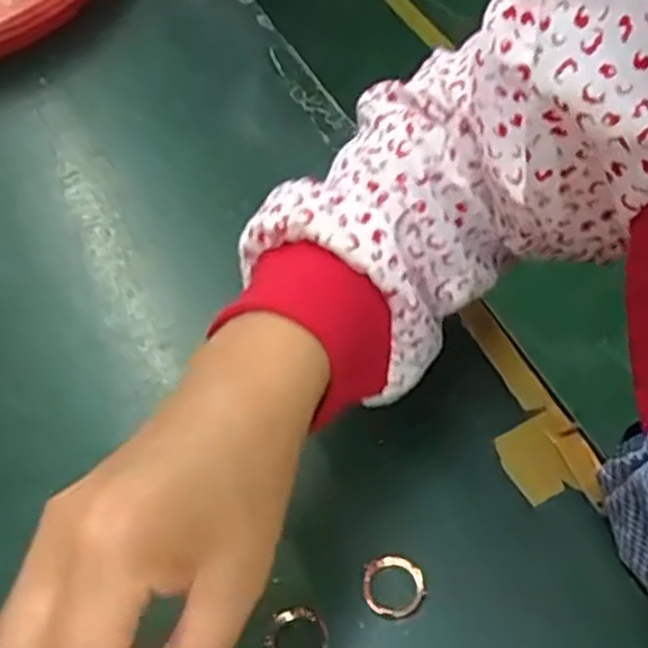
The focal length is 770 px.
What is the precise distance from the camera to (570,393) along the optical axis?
1.268m

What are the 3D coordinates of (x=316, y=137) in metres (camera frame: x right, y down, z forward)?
(-0.005, -0.130, 0.544)

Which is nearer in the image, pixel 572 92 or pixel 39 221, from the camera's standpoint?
pixel 572 92

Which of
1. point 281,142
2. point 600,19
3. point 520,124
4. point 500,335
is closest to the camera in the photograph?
point 600,19

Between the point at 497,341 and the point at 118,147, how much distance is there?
30.9 cm

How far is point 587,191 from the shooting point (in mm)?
294

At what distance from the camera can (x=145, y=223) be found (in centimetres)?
50.6

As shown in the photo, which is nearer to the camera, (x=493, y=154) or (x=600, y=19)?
(x=600, y=19)

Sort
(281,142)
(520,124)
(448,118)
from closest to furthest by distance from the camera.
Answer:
1. (520,124)
2. (448,118)
3. (281,142)

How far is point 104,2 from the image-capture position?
613 millimetres

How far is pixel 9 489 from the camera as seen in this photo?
15.37 inches

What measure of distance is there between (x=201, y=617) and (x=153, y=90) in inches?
18.04

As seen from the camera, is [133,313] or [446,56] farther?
[133,313]

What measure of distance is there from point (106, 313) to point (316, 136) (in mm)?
196

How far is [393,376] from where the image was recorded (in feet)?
1.089

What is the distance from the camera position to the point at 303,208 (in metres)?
0.308

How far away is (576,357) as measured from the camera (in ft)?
4.057

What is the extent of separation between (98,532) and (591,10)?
22.0 centimetres

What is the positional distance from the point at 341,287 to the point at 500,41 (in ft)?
0.362

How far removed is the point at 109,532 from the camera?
8.63 inches

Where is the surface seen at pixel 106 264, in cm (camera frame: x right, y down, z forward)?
(-13.9, -3.7, 48.4)

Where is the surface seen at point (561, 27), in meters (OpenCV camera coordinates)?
(0.077, -0.096, 0.256)

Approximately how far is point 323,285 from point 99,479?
0.380 feet
